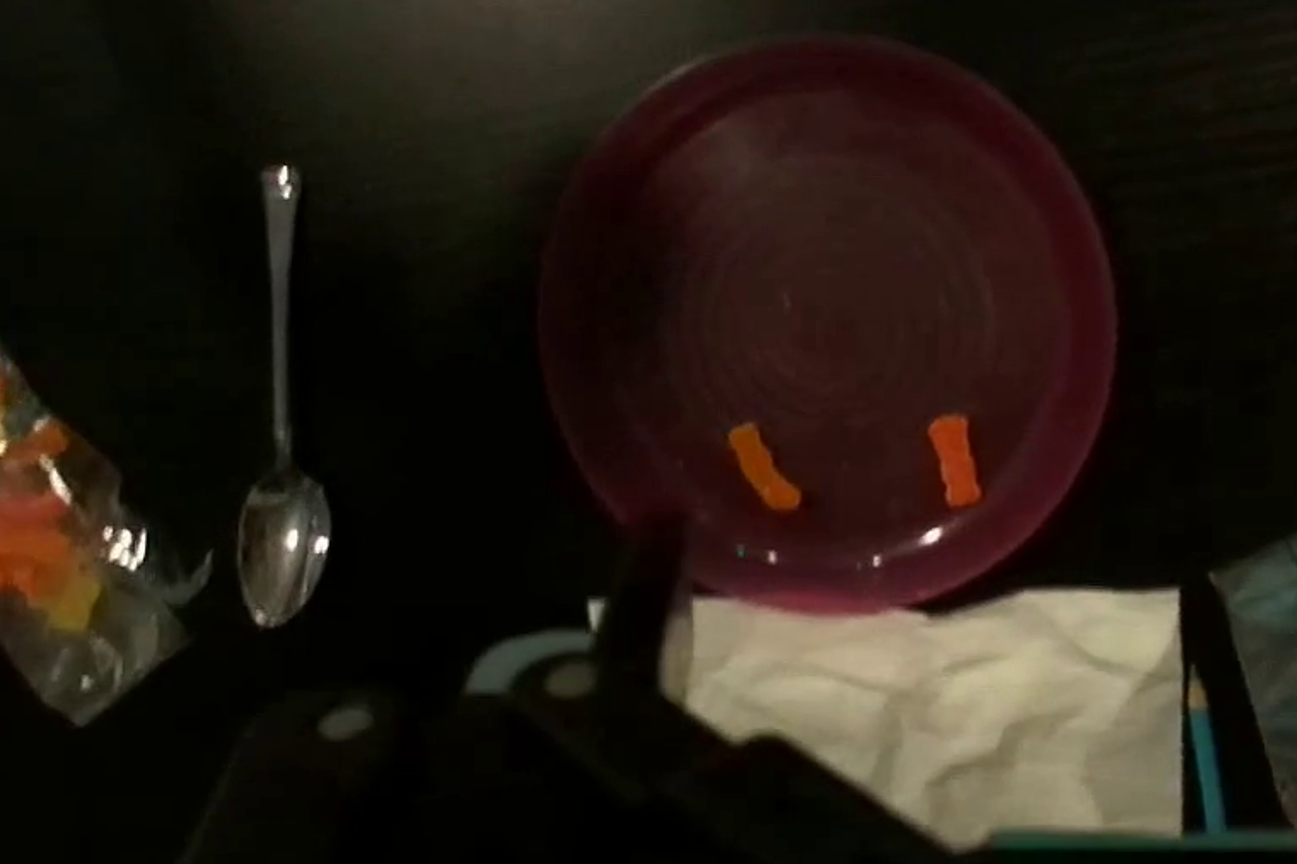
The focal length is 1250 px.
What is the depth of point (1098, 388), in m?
0.39
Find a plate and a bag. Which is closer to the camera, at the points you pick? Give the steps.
Plate: pixel (826, 258), depth ≈ 41.2 cm
Bag: pixel (24, 513), depth ≈ 48.3 cm
Depths: 41.2 < 48.3
Closer to the camera: plate
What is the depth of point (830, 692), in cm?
45.1
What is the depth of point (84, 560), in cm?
48.6
